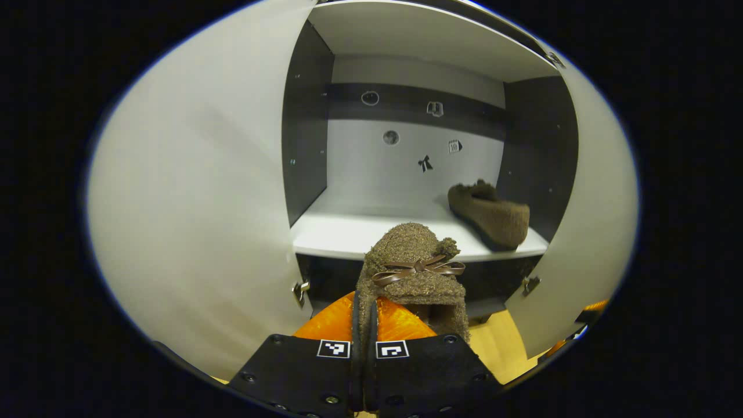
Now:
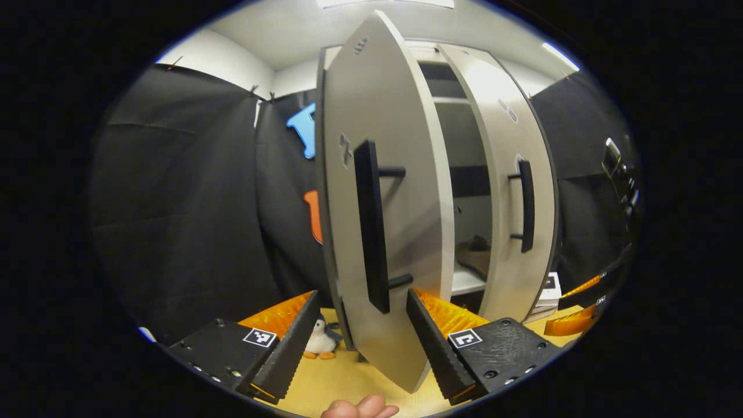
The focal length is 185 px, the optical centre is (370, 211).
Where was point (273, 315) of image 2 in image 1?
moved
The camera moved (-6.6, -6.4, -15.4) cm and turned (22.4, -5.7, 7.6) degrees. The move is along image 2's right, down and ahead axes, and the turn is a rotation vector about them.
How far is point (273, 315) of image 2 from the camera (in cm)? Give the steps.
In image 1: it moved, so can't triangulate
Depth ~ 8.5 cm
